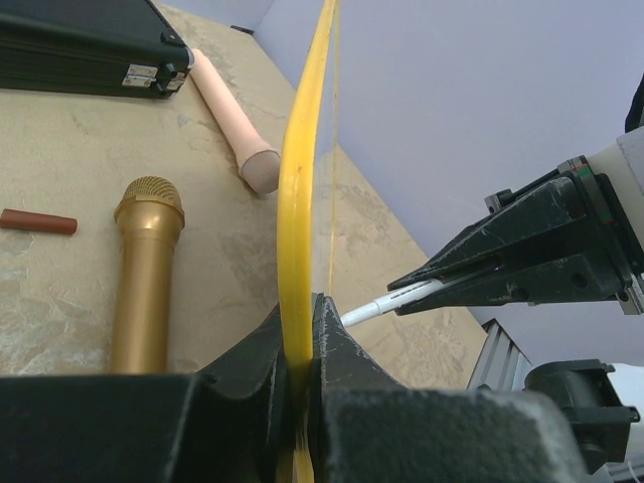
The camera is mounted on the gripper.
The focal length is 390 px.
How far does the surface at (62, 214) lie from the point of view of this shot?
27.8 cm.
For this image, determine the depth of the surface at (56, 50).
31.0 cm.
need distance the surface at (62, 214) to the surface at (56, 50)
It's about 14.0 cm.
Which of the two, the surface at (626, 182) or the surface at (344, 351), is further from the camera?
The surface at (626, 182) is farther.
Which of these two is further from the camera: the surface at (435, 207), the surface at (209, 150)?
The surface at (435, 207), by depth.
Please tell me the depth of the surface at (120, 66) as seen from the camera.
36.2 cm, roughly.
